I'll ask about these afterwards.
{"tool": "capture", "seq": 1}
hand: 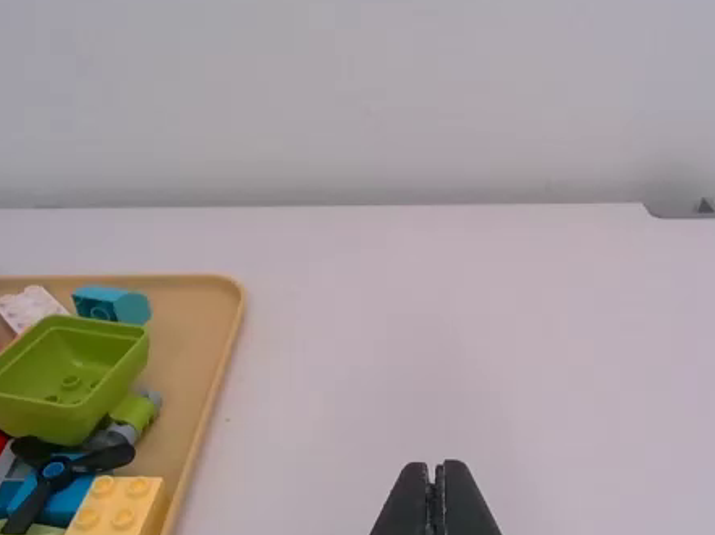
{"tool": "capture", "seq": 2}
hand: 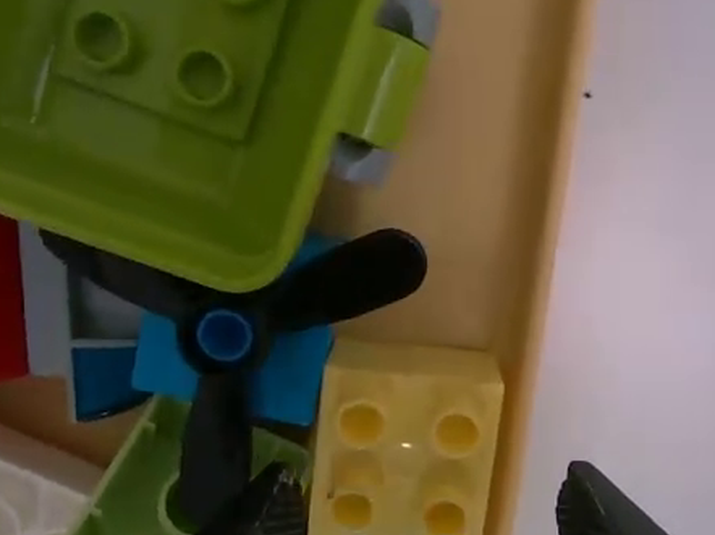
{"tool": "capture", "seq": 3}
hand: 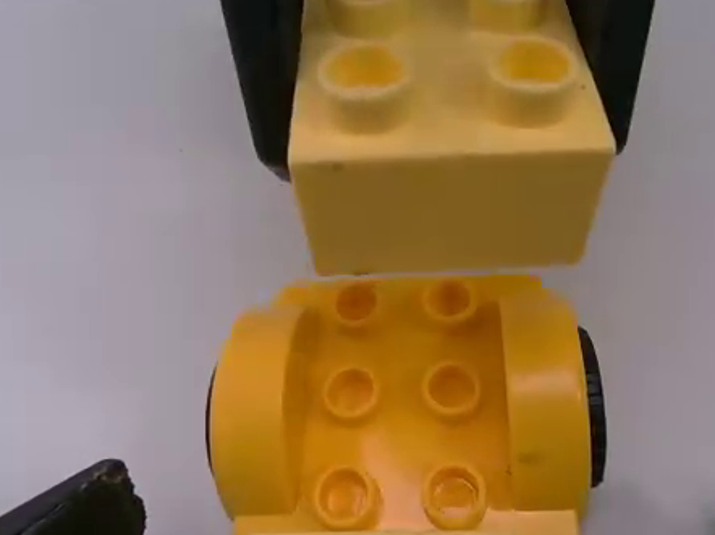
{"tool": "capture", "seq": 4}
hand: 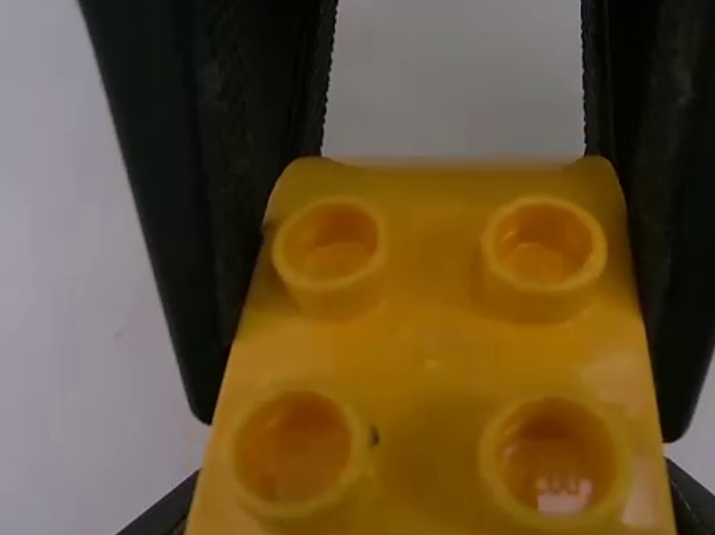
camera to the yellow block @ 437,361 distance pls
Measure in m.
0.05 metres
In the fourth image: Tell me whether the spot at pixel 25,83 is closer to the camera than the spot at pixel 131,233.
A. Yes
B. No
B
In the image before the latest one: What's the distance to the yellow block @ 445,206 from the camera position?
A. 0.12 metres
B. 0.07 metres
B
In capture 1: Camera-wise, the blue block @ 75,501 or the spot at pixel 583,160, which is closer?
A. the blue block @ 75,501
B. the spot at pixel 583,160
A
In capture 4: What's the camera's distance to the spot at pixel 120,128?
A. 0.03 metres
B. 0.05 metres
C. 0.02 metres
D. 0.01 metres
B
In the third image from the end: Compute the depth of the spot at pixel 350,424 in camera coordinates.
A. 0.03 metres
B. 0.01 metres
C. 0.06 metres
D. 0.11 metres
D
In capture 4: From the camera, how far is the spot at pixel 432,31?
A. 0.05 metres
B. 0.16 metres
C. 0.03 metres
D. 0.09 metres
B
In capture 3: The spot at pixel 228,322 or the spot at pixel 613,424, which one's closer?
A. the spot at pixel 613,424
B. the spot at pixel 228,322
A
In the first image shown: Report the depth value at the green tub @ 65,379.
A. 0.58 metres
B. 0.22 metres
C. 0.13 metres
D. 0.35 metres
D
